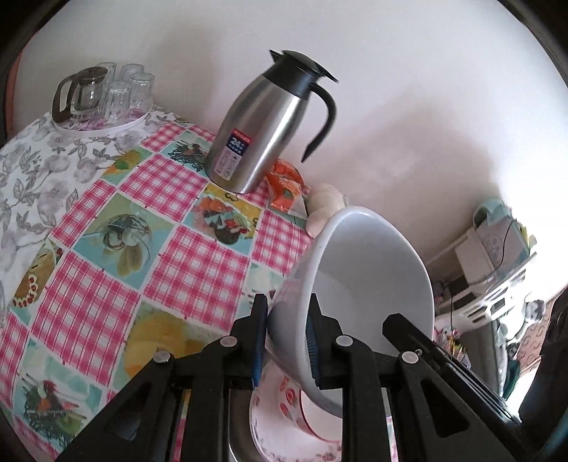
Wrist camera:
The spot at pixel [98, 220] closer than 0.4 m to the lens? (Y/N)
Y

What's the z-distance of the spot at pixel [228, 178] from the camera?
Roughly 37.7 cm

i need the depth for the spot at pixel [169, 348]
Roughly 20.6 cm

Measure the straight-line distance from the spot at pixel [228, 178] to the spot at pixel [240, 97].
Roughly 14.9 cm

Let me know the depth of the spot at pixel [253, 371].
Roughly 6.5 cm

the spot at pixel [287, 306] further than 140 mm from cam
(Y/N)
N

